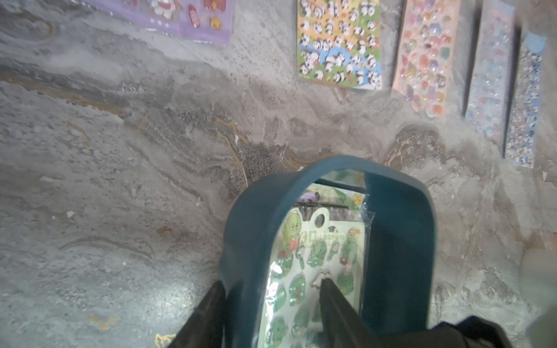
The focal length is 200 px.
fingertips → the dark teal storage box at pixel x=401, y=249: 5.3 inches
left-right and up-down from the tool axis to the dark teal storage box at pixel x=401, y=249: right 4.4 inches, down 1.6 inches
